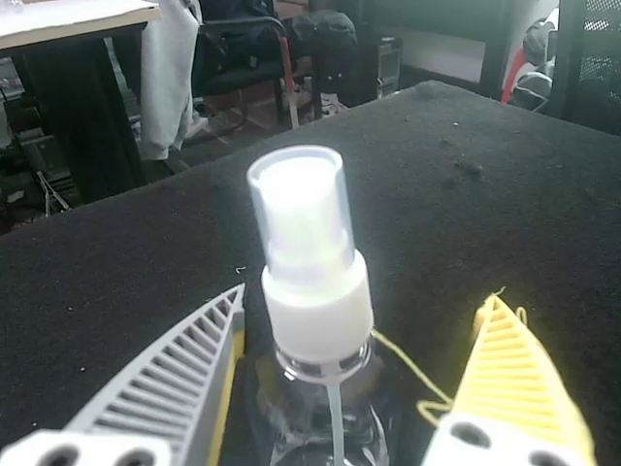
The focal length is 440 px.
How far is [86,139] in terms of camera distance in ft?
3.568

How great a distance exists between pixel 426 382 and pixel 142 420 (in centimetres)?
16.7

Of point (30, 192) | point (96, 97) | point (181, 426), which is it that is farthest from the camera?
point (30, 192)

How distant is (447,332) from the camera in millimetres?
240

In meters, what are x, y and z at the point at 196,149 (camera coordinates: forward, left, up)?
(1.795, 0.419, 0.312)

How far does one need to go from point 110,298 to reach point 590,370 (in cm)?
27.9

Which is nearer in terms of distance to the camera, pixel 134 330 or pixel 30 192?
pixel 134 330

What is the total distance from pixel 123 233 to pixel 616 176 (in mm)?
402

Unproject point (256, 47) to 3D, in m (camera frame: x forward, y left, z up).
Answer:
(1.601, 0.155, 0.650)

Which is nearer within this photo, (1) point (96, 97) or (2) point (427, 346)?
(2) point (427, 346)

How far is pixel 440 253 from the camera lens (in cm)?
29.6

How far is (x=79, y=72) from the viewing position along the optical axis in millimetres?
1001

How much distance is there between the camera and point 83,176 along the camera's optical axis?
114.2 cm

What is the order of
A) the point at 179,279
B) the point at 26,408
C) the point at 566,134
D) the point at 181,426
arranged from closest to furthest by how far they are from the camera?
the point at 181,426
the point at 26,408
the point at 179,279
the point at 566,134

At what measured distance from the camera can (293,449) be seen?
113 millimetres

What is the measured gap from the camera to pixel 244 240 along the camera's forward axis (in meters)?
0.331

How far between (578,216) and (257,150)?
29.0 cm

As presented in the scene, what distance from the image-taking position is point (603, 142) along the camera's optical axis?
408 mm

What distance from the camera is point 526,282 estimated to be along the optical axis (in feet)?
0.878

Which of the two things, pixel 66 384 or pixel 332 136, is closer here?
pixel 66 384

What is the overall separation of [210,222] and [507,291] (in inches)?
8.70

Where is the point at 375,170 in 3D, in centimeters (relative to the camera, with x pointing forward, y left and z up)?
(39.9, -6.8, 5.1)

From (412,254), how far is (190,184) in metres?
0.219
